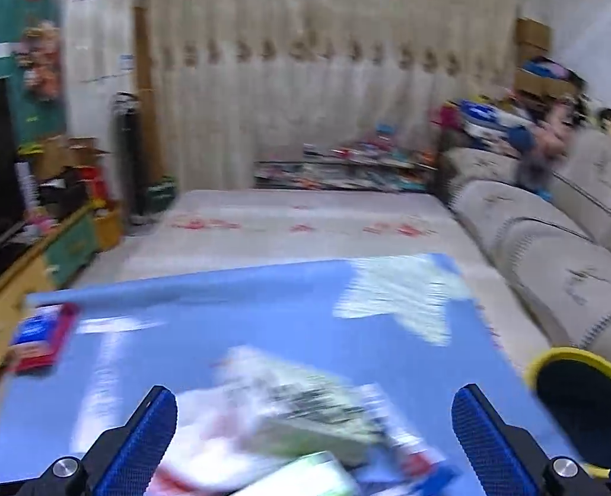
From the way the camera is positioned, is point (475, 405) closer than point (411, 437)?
Yes

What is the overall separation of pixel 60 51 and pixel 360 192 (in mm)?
2320

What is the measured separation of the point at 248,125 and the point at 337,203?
3.389 ft

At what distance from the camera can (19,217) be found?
60.35 inches

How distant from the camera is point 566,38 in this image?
1.858m

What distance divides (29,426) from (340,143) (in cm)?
281.2

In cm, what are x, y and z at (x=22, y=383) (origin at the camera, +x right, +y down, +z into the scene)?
(-35.0, 15.1, 32.5)

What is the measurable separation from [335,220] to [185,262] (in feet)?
2.823

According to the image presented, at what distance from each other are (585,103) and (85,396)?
2.695 meters

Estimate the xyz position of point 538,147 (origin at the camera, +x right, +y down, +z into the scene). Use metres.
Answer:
(1.494, -0.702, 1.965)

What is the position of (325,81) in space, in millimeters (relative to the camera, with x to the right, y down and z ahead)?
(151, -1289, 2603)

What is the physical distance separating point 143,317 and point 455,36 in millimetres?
2926

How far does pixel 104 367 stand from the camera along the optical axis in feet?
1.187

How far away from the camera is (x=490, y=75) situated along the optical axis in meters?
2.451

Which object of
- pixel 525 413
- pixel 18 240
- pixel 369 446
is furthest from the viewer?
pixel 18 240

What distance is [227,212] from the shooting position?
7.203 feet

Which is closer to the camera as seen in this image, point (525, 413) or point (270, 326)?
point (525, 413)

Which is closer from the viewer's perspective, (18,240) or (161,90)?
(18,240)

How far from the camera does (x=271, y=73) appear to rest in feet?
8.437

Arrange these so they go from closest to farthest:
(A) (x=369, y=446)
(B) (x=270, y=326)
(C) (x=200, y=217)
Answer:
(A) (x=369, y=446)
(B) (x=270, y=326)
(C) (x=200, y=217)

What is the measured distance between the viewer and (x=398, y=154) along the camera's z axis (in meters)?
2.628

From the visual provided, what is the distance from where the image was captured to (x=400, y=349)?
1.324 ft

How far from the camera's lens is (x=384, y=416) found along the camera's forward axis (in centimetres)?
31.8
